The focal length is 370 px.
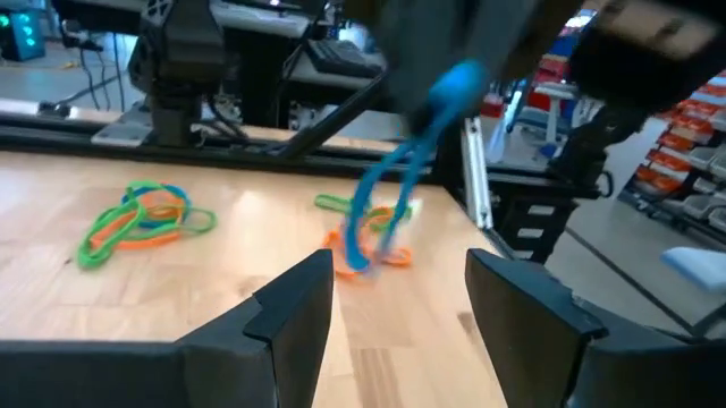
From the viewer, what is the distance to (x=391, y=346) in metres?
0.26

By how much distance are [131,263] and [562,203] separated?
57.6 cm

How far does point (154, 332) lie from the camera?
0.756ft

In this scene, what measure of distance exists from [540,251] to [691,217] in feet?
9.78

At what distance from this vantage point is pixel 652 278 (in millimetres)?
2076

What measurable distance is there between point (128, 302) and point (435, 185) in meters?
0.40

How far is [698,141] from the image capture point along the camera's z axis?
2761 mm

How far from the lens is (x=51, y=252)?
0.28 m

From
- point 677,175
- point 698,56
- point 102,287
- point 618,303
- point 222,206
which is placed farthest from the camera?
point 677,175

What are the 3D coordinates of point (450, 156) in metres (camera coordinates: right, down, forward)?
(0.116, -0.069, 0.505)

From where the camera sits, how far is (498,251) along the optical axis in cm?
39.8

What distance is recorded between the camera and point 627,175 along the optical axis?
3.08 metres

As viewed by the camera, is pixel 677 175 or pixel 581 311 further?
pixel 677 175

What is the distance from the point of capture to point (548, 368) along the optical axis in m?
0.07

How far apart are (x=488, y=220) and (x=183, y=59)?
15.23 inches

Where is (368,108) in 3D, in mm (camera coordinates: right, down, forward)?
(2, -123, 456)

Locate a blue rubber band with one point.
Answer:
(390, 170)

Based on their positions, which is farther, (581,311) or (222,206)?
(222,206)
